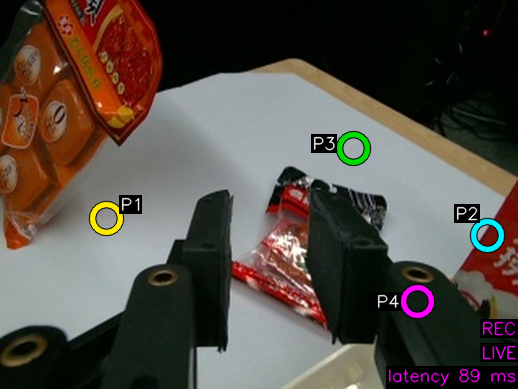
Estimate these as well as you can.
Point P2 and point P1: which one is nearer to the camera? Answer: point P2
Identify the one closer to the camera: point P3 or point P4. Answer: point P4
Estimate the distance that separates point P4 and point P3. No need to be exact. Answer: 417 mm
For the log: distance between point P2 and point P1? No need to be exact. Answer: 330 mm
